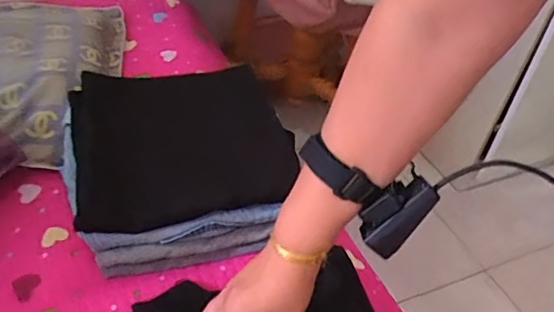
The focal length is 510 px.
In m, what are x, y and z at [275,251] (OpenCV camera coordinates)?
(-0.001, 0.080, 0.426)

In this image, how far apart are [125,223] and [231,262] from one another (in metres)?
0.13

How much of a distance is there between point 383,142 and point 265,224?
0.849ft

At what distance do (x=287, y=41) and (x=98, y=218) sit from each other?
3.040 feet

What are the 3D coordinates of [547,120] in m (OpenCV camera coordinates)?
(0.734, -0.096, 1.381)

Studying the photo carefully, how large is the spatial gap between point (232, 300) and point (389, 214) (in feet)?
0.50

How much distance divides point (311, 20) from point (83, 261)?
591 mm

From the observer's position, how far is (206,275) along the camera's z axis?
592 mm

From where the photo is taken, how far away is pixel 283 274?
16.55 inches

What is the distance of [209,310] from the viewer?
473mm

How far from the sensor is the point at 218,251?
60.0 cm

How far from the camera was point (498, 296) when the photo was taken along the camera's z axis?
3.913 ft

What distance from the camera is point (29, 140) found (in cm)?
69.7

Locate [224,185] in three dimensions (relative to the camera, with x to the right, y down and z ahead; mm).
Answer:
(-61, 34, 587)

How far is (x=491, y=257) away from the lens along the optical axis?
3.904ft

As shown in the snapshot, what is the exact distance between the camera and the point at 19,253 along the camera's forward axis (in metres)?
0.59

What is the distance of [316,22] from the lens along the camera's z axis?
0.94 m

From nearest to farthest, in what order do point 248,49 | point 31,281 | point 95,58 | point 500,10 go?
point 500,10
point 31,281
point 95,58
point 248,49

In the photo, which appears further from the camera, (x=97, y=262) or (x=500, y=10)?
(x=97, y=262)

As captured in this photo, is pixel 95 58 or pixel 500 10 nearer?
pixel 500 10

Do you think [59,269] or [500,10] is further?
[59,269]

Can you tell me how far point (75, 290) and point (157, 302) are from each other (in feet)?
0.31

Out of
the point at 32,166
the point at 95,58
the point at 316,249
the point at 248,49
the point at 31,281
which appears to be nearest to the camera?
the point at 316,249
